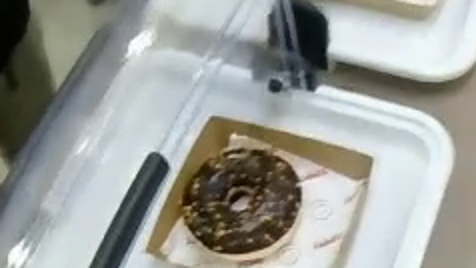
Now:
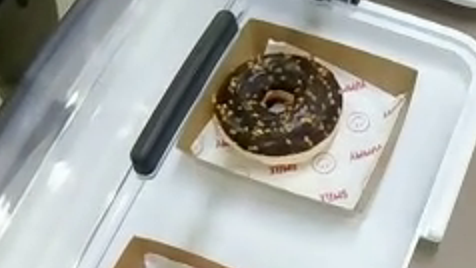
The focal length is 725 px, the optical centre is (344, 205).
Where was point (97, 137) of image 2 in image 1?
[73, 245]
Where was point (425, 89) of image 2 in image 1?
[382, 172]
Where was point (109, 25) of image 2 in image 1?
[80, 130]
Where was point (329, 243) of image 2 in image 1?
out of view
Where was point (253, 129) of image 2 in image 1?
[216, 230]
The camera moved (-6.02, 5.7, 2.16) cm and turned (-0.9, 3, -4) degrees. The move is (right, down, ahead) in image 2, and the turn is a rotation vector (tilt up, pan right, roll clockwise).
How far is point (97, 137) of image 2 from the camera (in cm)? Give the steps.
Match in image 1: (73, 245)
Lens distortion: too large to triangulate
Depth ≈ 51.7 cm
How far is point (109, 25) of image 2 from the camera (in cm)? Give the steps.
Match in image 1: (80, 130)
Lens distortion: too large to triangulate
Depth ≈ 56.1 cm
